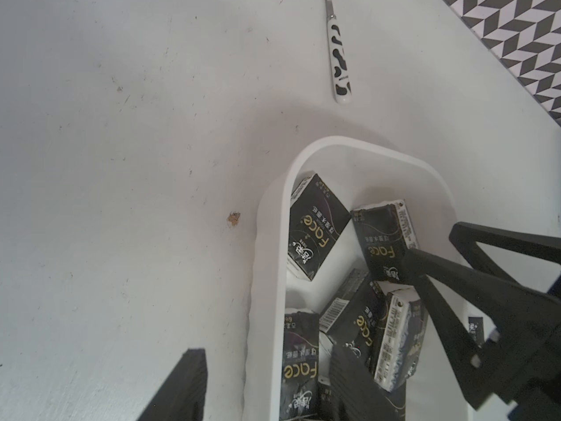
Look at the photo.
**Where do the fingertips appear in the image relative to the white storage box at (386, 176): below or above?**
below

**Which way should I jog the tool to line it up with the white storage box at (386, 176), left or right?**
right

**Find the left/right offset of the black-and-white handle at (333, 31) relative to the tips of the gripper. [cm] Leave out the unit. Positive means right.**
9.2

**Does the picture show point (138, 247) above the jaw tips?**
yes

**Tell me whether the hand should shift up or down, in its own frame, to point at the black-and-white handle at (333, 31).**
up

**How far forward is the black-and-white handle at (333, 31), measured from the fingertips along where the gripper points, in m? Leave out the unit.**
0.271

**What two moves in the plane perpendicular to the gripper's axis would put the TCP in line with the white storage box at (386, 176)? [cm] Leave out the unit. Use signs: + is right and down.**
[12.2, 2.5]

